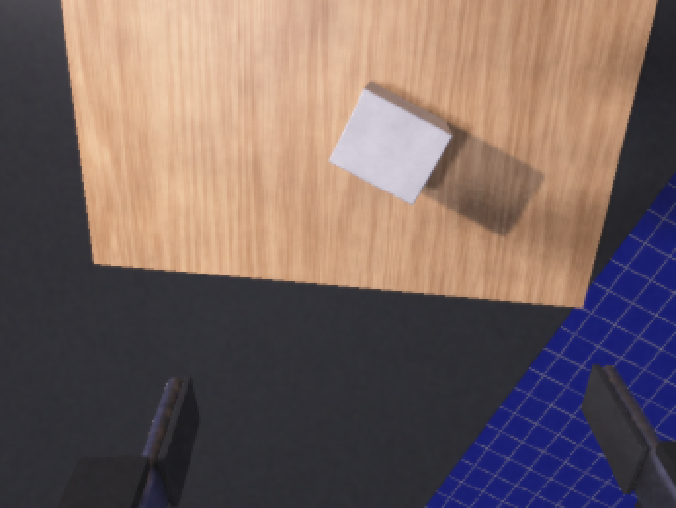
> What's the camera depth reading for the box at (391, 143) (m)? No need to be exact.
0.40 metres
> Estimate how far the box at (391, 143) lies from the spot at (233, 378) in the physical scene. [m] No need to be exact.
0.29 metres
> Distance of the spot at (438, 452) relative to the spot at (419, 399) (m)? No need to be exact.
0.06 metres
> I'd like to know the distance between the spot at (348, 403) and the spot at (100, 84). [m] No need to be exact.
0.35 metres
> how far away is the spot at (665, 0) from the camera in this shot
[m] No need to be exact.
0.42 metres
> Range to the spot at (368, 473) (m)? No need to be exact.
0.58 metres
